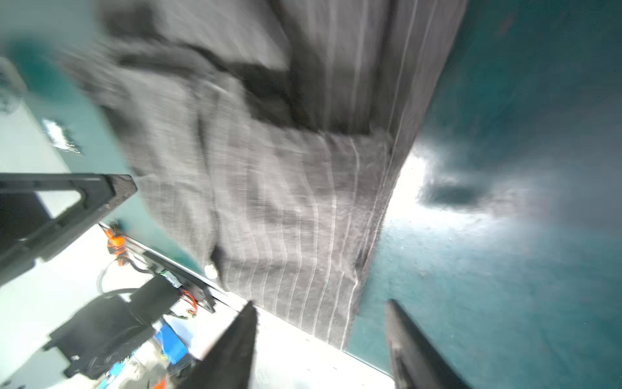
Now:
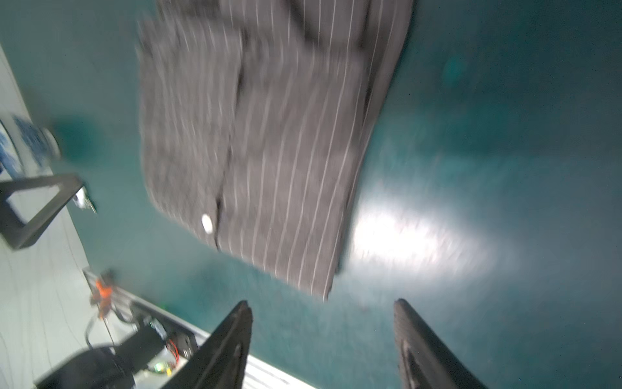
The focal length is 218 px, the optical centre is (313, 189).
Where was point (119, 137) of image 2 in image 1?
[63, 42]
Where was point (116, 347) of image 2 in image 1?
[130, 294]
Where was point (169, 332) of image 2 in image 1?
[183, 283]
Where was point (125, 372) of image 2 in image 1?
[144, 323]
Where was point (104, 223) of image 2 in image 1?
[95, 169]
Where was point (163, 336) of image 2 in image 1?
[177, 286]
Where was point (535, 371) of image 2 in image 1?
out of view
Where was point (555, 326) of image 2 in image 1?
out of view
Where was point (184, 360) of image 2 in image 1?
[203, 308]
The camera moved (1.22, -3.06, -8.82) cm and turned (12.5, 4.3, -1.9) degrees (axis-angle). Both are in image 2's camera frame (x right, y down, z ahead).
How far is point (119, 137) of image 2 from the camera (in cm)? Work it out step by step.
Match in image 1: (63, 42)
Lens distortion: small, but non-square pixels can throw off triangulation
Depth by eye ≈ 32.7 cm
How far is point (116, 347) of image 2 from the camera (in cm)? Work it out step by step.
Match in image 1: (130, 294)
Lens distortion: small, but non-square pixels can throw off triangulation
Depth by eye ≈ 36.8 cm
